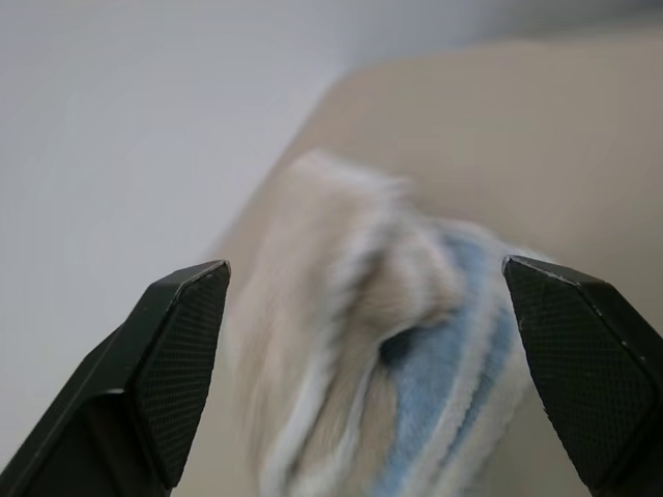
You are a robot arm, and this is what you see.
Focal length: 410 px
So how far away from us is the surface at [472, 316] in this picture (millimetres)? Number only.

153

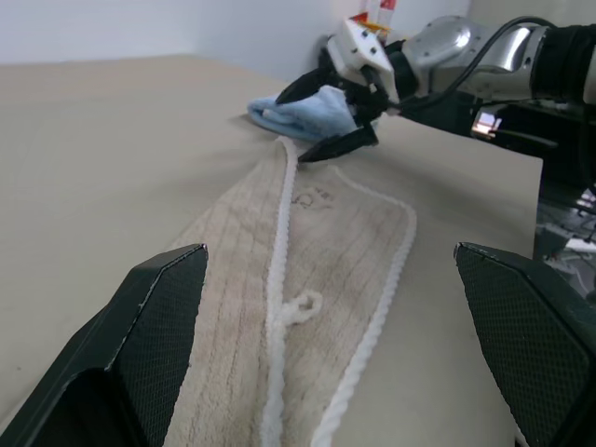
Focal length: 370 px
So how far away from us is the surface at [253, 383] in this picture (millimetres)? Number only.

171

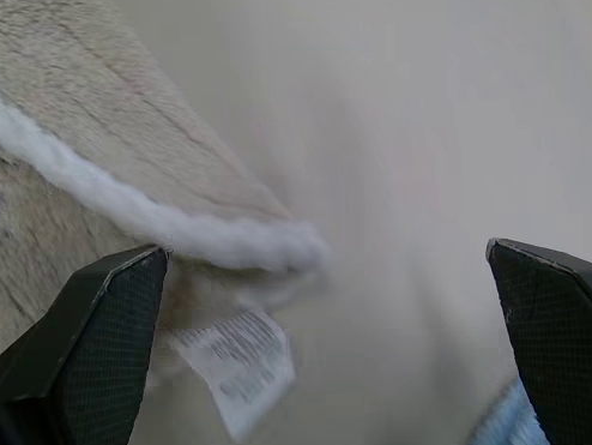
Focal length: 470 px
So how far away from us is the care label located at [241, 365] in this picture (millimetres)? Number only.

125

